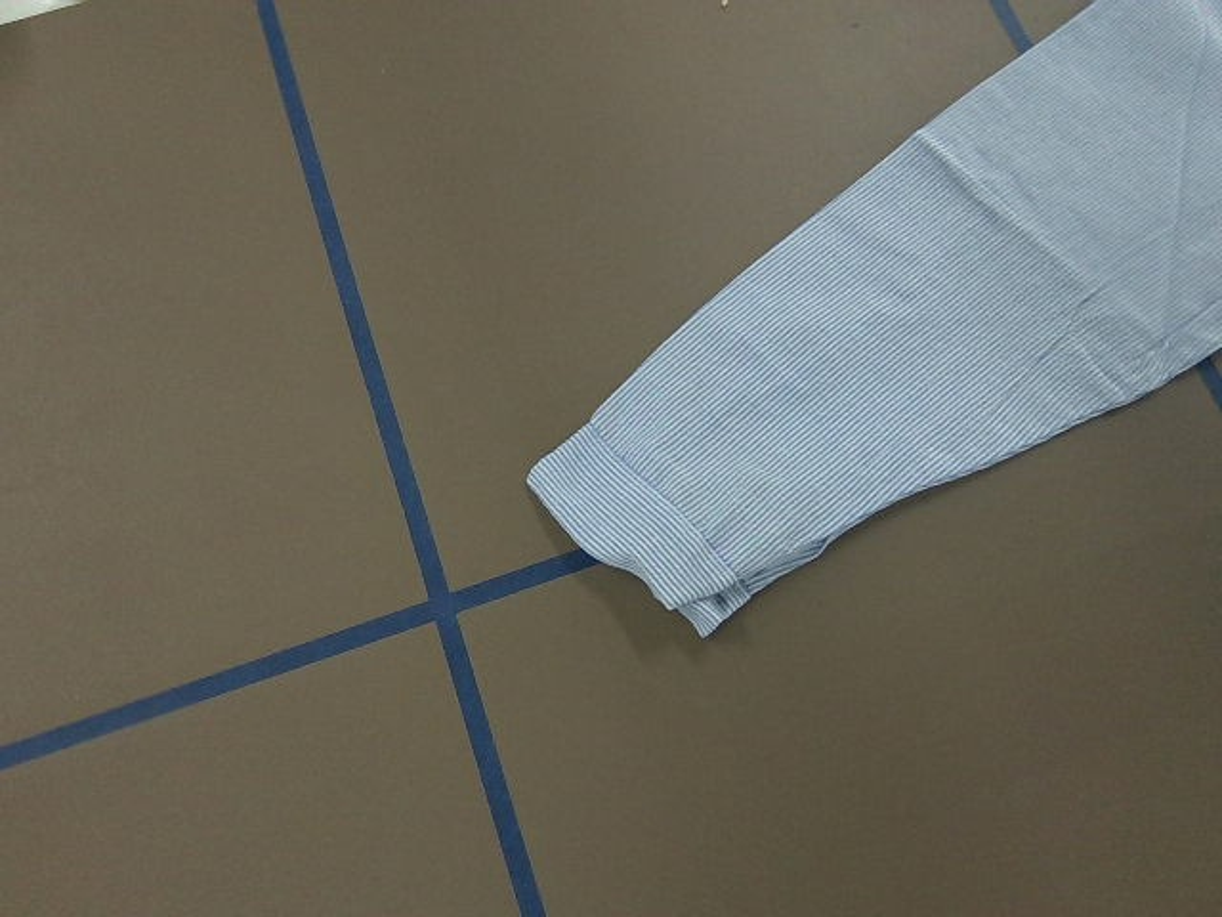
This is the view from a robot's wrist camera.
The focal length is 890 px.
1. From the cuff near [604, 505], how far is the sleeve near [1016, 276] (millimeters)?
~247 millimeters
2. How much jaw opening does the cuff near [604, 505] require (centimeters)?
~4.2 centimeters
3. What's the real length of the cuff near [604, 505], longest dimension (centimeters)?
~11.3 centimeters
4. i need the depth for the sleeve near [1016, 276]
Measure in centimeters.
~46.0 centimeters
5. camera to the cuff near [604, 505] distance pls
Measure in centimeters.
~42.0 centimeters
